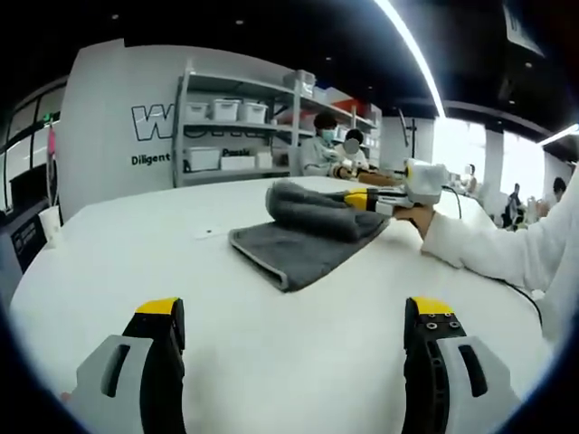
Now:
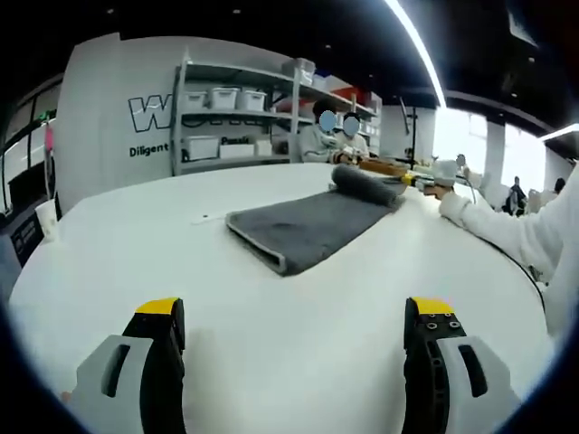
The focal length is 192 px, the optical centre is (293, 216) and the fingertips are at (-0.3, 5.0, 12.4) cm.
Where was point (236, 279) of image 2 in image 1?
[239, 295]
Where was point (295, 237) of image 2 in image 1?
[296, 254]
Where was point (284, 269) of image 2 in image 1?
[286, 287]
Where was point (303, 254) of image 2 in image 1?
[303, 271]
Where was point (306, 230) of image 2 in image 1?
[306, 247]
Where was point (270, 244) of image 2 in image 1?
[272, 262]
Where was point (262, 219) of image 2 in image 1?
[264, 236]
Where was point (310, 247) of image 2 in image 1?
[310, 264]
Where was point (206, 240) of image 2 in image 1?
[208, 256]
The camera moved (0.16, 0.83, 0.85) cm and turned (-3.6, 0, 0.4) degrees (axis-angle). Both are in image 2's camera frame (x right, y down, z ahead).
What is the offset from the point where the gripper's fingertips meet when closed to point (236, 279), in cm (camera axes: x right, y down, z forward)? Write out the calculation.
Match in image 1: (239, 295)
Lens distortion: small
Without the rotation = (239, 295) rotated by (3.6, 0, -0.4) degrees = (241, 282)
Disparity in x = 241 - 236 = 5 px, too small to triangulate
Estimated depth ≈ 18.2 cm
Right of the camera ≈ -5.8 cm
Down from the camera ≈ 6.5 cm
From the fingertips = (right, down, depth) - fingertips = (-5.8, 6.5, 18.2) - (-0.3, 5.0, 12.4) = (-5.5, 1.5, 5.8) cm
Between the fingers? no
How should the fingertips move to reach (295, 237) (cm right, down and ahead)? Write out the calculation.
Match in image 1: (296, 254)
Lens distortion: small
Without the rotation = (296, 254) rotated by (3.6, 0, -0.4) degrees = (296, 242)
Disparity in y = 242 - 237 = 5 px, too small to triangulate
Estimated depth ≈ 25.5 cm
Right of the camera = (x - centre x) × depth / focal length = (295 - 293) × 25.5 / 192 = 0.3 cm
Down from the camera = (y - centre y) × depth / focal length = (237 - 216) × 25.5 / 192 = 2.8 cm
From the fingertips = (right, down, depth) - fingertips = (0.3, 2.8, 25.5) - (-0.3, 5.0, 12.4) = (0.6, -2.2, 13.1) cm
Between the fingers? no
